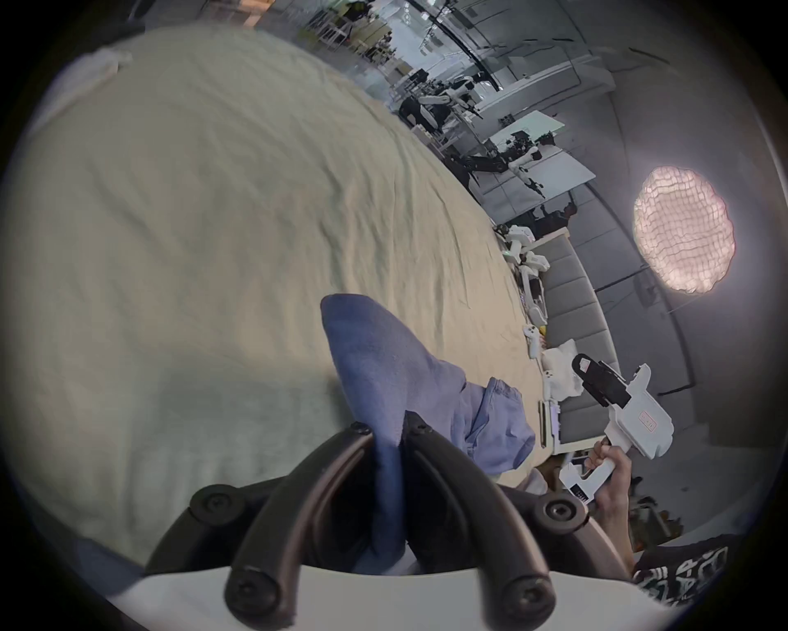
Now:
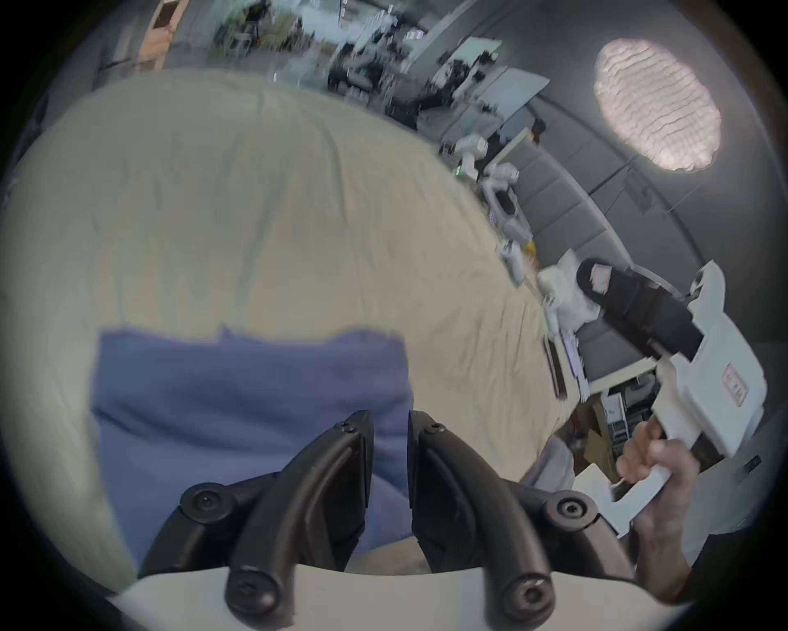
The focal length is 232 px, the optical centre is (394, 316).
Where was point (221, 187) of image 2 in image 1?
[415, 254]
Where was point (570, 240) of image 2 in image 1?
[574, 332]
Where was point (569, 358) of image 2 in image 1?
[551, 420]
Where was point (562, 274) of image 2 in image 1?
[562, 356]
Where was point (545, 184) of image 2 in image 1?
[566, 280]
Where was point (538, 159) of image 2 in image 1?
[567, 257]
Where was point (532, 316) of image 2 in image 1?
[535, 384]
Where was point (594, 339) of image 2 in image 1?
[571, 411]
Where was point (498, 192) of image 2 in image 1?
[531, 279]
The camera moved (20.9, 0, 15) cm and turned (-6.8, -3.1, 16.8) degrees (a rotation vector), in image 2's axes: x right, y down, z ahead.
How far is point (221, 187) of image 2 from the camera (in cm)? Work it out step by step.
In image 1: (415, 254)
Lens distortion: too large to triangulate
Estimated depth ≈ 18.6 cm
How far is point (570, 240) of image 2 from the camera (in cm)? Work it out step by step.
In image 1: (574, 332)
Lens distortion: too large to triangulate
Estimated depth ≈ 71.8 cm
